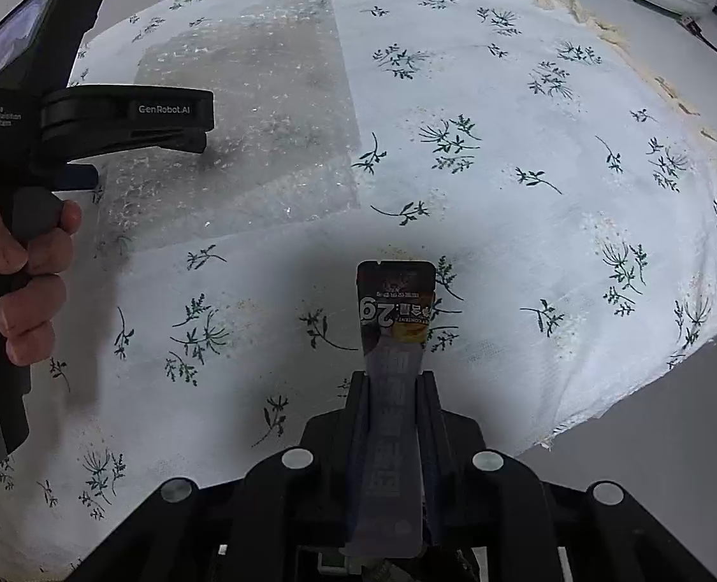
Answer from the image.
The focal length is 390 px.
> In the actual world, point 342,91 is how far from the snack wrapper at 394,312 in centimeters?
17.3
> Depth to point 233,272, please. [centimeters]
20.1
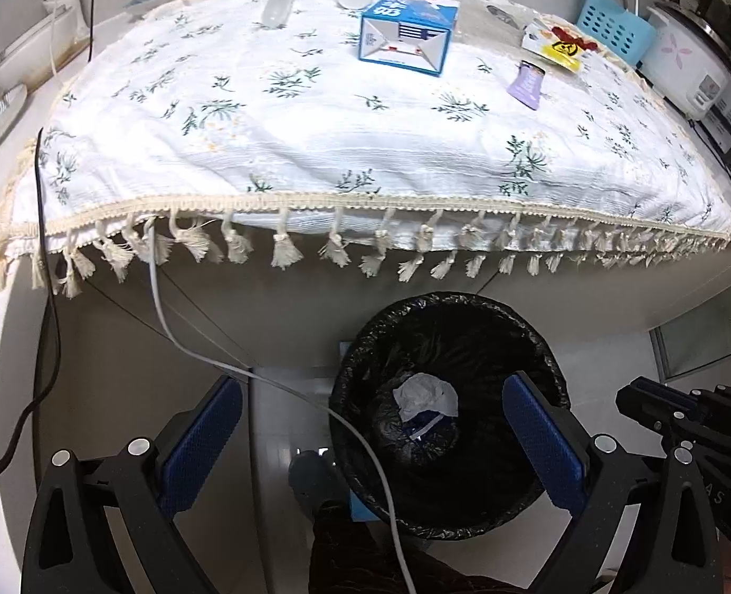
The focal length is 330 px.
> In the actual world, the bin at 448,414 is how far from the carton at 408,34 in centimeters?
53.8
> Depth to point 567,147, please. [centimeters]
17.8
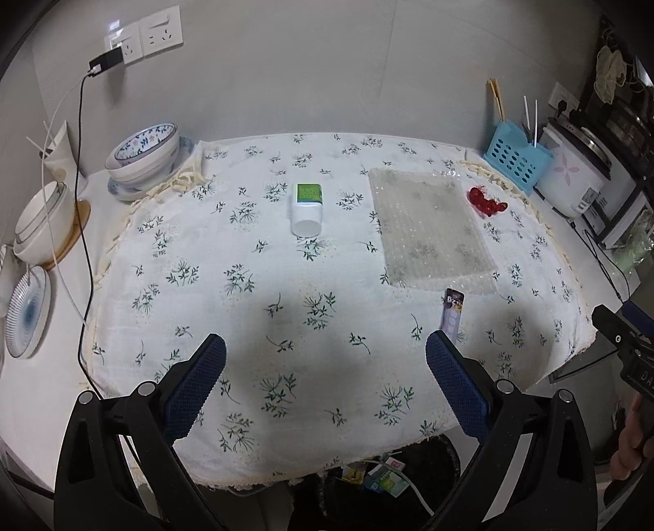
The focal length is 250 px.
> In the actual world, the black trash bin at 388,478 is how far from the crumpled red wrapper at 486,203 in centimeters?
63.9
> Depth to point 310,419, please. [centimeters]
20.7
